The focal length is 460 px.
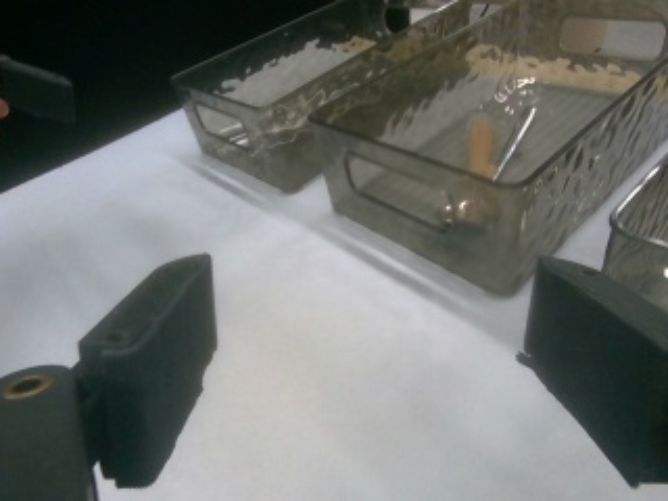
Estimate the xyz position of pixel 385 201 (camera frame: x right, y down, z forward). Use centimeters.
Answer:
(3.3, -3.1, 29.1)

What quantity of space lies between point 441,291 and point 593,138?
0.11m

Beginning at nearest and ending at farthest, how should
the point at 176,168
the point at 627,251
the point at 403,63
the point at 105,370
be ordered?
the point at 105,370, the point at 627,251, the point at 403,63, the point at 176,168

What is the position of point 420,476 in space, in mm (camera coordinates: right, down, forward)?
(36, 95, 191)

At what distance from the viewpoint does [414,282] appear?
27.3cm

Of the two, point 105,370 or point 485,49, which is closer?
point 105,370

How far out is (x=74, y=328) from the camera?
0.30 m

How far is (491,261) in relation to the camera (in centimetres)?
23.8

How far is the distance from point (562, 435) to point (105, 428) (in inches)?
7.48

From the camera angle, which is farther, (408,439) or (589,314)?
(408,439)

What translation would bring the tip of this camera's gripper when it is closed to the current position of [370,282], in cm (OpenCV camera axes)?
(1.5, 1.3, 16.7)

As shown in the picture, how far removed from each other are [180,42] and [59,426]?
43.58 inches

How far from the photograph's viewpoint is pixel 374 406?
21.9cm

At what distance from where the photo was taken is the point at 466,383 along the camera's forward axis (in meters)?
0.22

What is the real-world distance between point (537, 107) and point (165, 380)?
0.41 metres

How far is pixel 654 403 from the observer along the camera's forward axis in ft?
0.22

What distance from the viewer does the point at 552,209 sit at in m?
0.23

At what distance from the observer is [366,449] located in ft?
0.67

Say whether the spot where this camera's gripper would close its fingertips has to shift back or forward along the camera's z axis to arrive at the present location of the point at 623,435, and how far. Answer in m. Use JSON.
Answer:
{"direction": "back", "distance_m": 0.039}

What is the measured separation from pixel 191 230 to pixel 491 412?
0.834ft

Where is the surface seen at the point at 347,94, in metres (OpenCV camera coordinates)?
(0.009, -0.106, 0.308)

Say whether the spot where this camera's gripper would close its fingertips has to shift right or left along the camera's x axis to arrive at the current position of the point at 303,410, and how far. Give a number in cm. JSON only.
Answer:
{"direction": "left", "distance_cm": 2.3}

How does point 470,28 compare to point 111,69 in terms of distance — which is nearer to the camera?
point 470,28

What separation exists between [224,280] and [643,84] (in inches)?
10.83

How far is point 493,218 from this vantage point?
0.718 ft

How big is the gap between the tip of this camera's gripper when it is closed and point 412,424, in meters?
0.12

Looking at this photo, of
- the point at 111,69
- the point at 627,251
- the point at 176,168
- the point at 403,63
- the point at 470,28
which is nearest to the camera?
the point at 627,251
